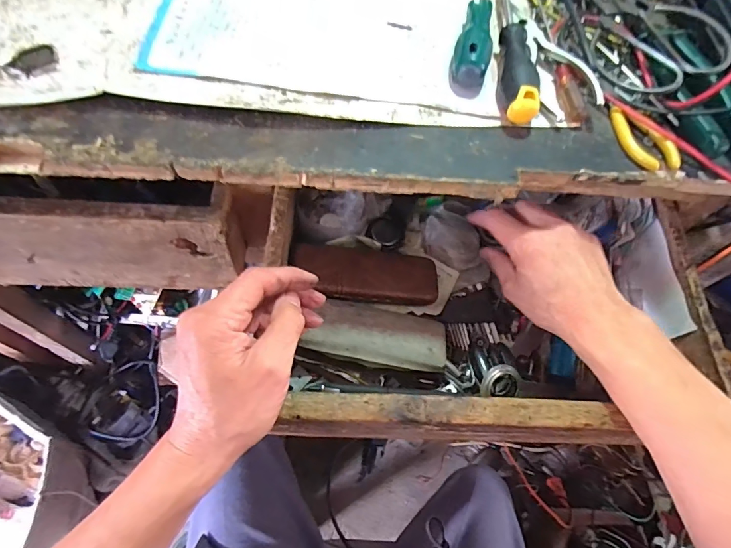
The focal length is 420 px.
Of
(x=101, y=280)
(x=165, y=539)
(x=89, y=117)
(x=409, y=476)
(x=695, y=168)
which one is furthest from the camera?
(x=409, y=476)

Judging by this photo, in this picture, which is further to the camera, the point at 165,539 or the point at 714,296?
the point at 714,296

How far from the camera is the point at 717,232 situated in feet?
1.489

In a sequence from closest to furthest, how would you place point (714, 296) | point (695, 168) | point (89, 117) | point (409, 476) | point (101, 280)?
point (89, 117) → point (695, 168) → point (101, 280) → point (714, 296) → point (409, 476)

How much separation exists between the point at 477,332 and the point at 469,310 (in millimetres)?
24

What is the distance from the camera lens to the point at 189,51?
1.054 feet

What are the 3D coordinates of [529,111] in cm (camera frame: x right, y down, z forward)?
(12.5, -12.4, 32.4)

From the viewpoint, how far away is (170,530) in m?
0.259

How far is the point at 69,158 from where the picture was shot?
0.281m

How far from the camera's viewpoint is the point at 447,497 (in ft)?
1.860

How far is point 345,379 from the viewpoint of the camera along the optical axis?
0.411m

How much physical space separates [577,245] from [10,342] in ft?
3.088

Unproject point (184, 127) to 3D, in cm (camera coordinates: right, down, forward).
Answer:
(-12.7, -10.3, 29.8)

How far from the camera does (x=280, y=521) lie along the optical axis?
458 mm

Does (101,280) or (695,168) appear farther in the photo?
(101,280)

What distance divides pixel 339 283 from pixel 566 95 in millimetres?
253

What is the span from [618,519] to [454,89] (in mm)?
804

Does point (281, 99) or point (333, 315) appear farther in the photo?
point (333, 315)

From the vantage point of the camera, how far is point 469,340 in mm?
448

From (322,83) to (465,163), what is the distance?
5.04 inches

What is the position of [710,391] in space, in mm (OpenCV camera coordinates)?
(231, 79, 284)

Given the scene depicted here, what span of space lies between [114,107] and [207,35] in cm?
9.5

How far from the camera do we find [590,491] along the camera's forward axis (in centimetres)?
82.5
